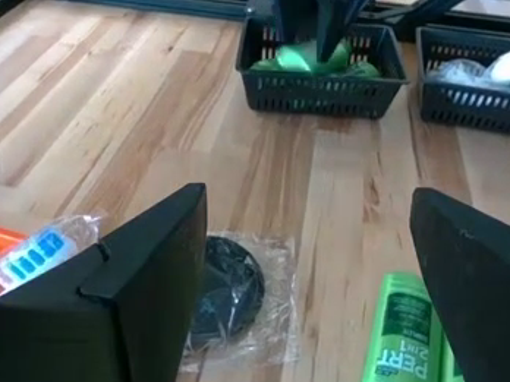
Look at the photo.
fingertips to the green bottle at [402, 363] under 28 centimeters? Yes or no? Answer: Yes.
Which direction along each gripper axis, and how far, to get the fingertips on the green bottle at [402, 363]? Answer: Right by 6.2 centimeters, down by 14.8 centimeters, forward by 10.0 centimeters.
